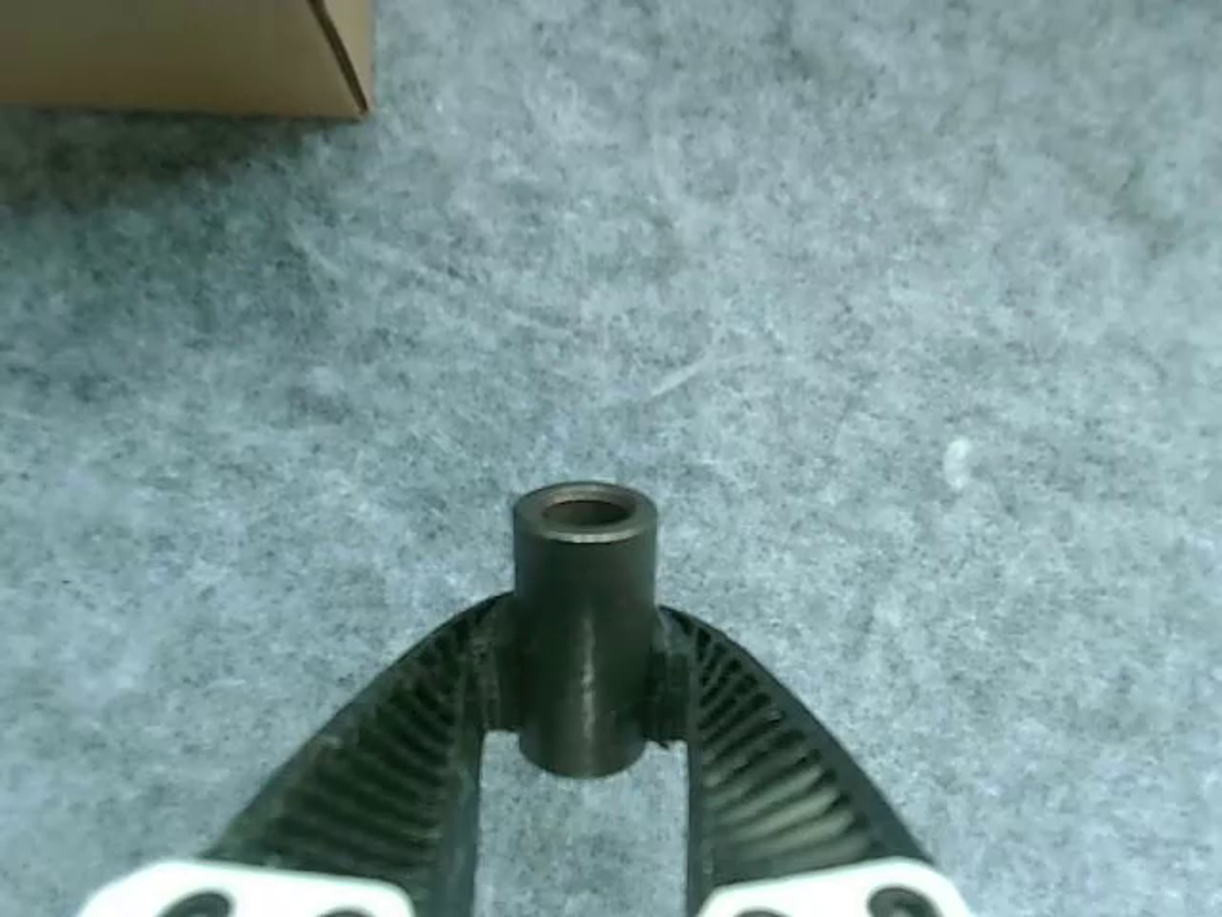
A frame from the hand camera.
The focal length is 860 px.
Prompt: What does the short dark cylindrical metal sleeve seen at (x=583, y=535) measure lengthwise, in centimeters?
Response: ~3.9 cm

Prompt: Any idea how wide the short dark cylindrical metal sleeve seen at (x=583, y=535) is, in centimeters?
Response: ~1.8 cm

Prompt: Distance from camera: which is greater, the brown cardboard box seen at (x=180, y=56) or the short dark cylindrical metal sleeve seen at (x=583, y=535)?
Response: The brown cardboard box

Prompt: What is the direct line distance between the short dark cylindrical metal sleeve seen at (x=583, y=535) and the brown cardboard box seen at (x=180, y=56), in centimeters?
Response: ~9.6 cm

